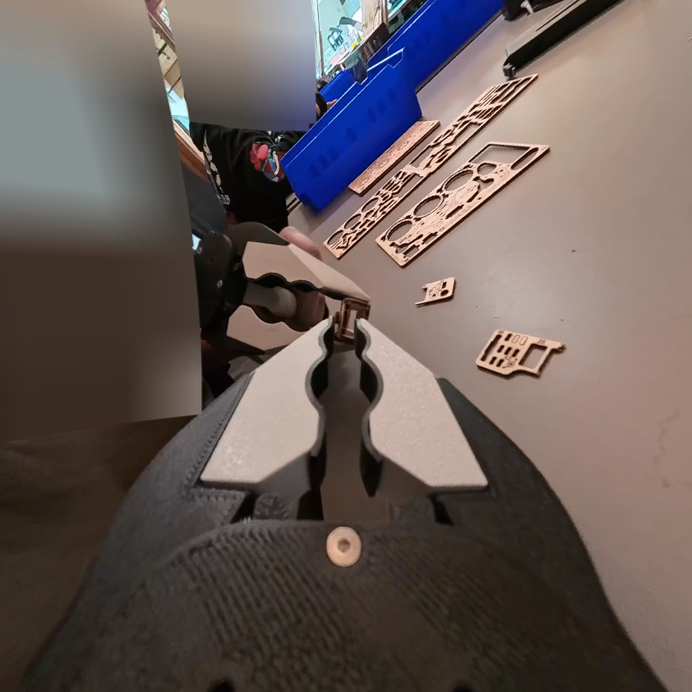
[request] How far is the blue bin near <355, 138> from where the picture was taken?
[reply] 54.8cm.
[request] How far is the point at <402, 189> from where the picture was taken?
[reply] 41.5cm.
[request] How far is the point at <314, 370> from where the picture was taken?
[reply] 9.8cm.
